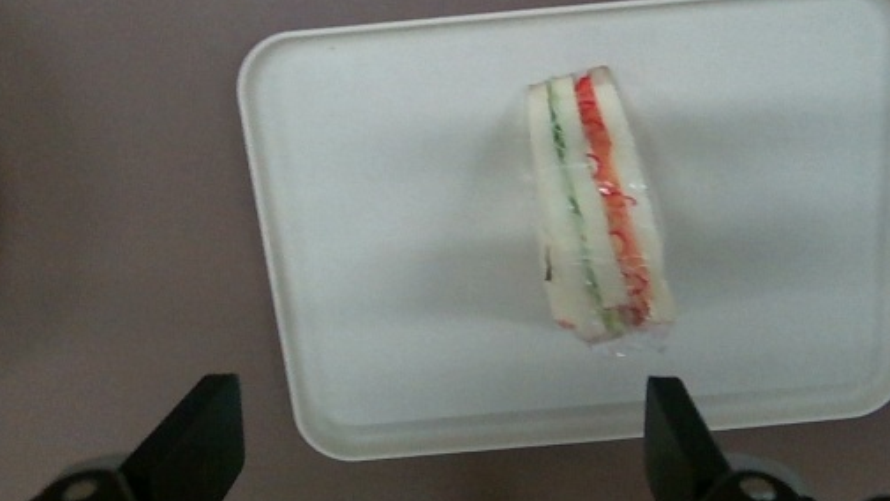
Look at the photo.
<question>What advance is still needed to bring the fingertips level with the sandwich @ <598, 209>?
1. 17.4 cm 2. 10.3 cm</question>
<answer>1. 17.4 cm</answer>
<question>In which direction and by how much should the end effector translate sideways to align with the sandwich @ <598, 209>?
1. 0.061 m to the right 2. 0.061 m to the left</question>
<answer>1. 0.061 m to the right</answer>
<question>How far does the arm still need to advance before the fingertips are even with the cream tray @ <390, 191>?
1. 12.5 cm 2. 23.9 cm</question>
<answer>2. 23.9 cm</answer>
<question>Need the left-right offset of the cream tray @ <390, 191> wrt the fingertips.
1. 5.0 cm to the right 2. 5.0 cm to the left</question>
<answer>2. 5.0 cm to the left</answer>
